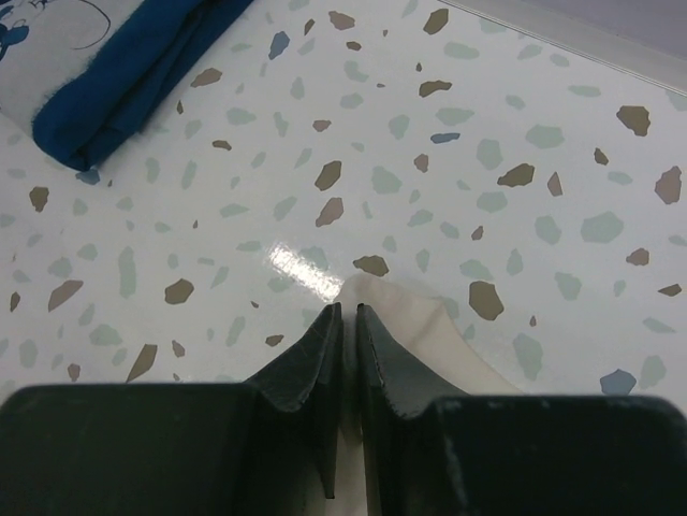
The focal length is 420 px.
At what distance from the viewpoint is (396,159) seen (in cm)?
24.3

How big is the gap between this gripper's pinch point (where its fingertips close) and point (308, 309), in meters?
0.086

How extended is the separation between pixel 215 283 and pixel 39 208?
14.5cm

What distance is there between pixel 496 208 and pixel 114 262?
9.05 inches

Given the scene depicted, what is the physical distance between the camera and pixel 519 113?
0.236 metres

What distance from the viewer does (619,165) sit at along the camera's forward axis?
0.220 meters

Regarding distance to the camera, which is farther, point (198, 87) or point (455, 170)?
point (198, 87)

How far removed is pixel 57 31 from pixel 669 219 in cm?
36.8

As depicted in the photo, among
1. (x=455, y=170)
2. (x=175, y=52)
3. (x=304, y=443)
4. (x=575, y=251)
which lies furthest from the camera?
(x=175, y=52)

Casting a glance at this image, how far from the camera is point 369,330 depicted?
117 millimetres

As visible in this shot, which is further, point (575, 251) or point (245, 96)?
point (245, 96)

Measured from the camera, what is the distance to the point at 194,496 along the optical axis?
0.099ft

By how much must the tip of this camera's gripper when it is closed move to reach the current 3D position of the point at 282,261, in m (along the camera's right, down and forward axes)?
(-0.038, -0.020, 0.092)

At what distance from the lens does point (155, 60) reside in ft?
0.855

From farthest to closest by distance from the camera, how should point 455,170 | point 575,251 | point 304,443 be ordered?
point 455,170, point 575,251, point 304,443

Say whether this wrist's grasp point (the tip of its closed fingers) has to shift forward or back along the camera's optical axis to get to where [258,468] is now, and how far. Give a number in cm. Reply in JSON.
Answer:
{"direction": "back", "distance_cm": 10.3}

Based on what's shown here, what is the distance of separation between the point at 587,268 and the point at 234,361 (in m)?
0.192

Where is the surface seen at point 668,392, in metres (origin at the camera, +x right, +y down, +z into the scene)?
(0.146, 0.059, 0.193)

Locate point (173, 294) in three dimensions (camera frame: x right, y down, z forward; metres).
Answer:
(-0.106, 0.017, 0.249)

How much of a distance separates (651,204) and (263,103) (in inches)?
8.96

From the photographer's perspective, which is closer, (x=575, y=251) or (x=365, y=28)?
(x=575, y=251)

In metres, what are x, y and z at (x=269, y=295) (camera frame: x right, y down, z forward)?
(-0.046, 0.017, 0.238)

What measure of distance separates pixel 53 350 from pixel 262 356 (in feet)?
0.444

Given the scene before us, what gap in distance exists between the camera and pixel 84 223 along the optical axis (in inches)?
10.69

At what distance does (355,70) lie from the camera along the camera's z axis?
26.2 cm

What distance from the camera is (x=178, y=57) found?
0.894 feet

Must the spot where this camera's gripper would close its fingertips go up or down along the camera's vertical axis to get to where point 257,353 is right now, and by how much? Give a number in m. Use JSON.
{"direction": "down", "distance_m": 0.031}
